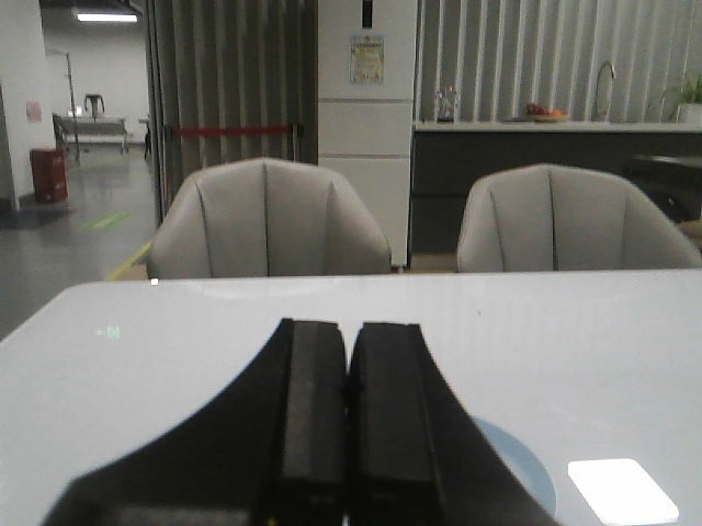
I need to know which of the point at <234, 404> and the point at <632, 244> is farther from the camera. -> The point at <632, 244>
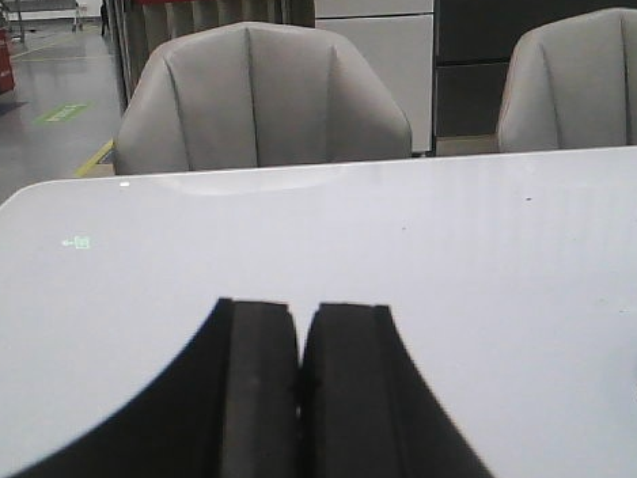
I need to know which of the point at <486, 175> and the point at <514, 105> is farther from the camera. -> The point at <514, 105>
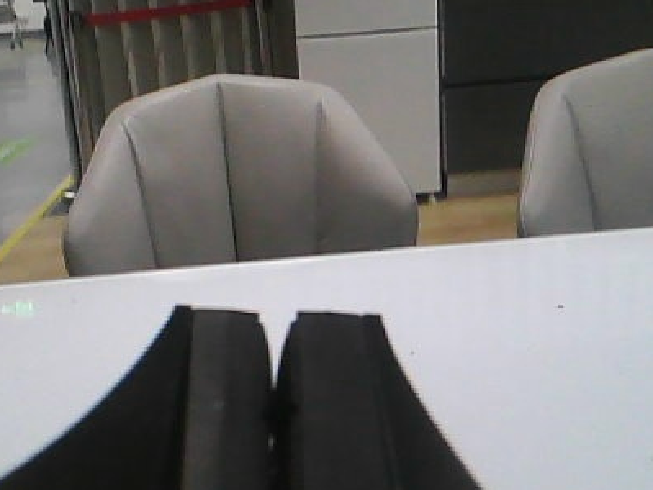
I need to know which of the point at <648, 328> and the point at <622, 233> is farther from the camera. -> The point at <622, 233>
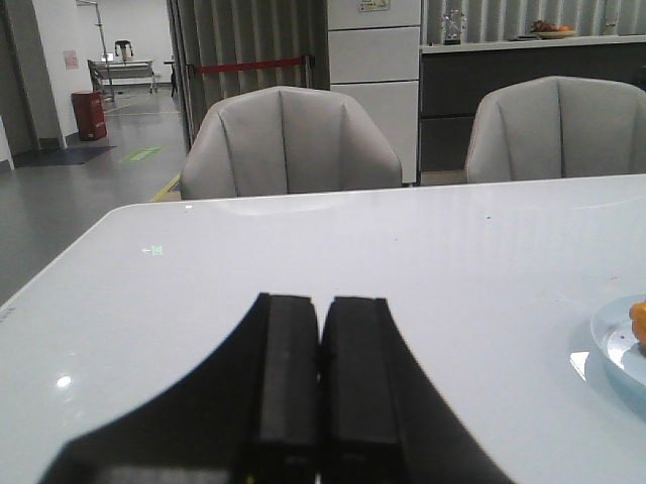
I need to know which of the point at <586, 121> and the point at <417, 192> is farther from the camera. -> The point at <586, 121>
